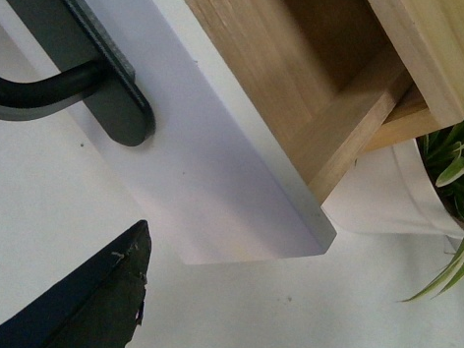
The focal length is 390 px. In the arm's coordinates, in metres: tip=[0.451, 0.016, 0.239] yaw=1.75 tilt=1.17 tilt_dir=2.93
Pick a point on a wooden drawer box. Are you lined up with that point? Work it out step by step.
Wooden drawer box: at (280, 29)
Where the gripper would land if it went straight down: (298, 232)
Gap right in the image ≈ 0.042 m, ignoring height (the point only appears left of the landing spot because of the viewpoint)
Gap up in the image ≈ 0.136 m
Image right, in the arm's axes = (cos(yaw), sin(yaw)) = (cos(1.75), sin(1.75)) = (-0.178, 0.984)
Image up, in the arm's axes = (-sin(yaw), cos(yaw)) = (-0.984, -0.178)
Move = gap right × image right + gap up × image up = 0.042 × (-0.178, 0.984) + 0.136 × (-0.984, -0.178) = (-0.141, 0.017) m
Goal = tip + move = (0.451, 0.016) + (-0.141, 0.017) = (0.310, 0.033) m
Length of the move = √((-0.141)² + 0.017²) = 0.142 m
Lined up (within 0.02 m)? 0.142 ≥ 0.02, so no
